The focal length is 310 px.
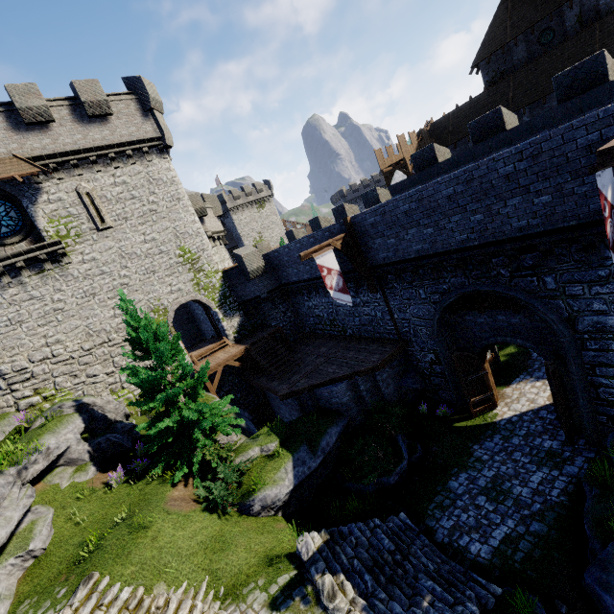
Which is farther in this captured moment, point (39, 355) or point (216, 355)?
point (216, 355)

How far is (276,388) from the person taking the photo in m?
17.0

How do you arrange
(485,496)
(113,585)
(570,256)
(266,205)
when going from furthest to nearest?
(266,205)
(485,496)
(570,256)
(113,585)

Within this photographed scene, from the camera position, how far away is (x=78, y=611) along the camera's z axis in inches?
305

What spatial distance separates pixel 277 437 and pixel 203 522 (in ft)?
13.8

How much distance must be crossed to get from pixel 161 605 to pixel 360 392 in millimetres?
10562

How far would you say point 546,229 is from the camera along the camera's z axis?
29.6 feet

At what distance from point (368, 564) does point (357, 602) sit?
1.28 meters

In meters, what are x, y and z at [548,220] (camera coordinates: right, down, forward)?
(7.04, -2.53, 8.95)

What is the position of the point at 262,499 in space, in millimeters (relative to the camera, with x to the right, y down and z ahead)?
(-1614, 6961, 11109)

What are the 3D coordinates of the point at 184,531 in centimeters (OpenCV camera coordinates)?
(-387, 712, 971)

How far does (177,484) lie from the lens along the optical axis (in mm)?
11914

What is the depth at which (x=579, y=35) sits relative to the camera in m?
24.2

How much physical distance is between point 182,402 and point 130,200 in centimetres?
1353

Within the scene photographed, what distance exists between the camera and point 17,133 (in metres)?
16.1

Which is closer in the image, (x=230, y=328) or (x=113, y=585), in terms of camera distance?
(x=113, y=585)

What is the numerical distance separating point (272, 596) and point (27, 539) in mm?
7888

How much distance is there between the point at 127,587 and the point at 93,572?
3.66 feet

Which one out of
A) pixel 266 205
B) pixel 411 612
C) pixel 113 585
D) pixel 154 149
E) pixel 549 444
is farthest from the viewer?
pixel 266 205

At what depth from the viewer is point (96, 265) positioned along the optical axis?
18031mm

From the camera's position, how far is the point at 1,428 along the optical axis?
13992mm

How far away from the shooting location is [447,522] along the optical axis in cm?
1016

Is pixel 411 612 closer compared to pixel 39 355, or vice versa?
pixel 411 612
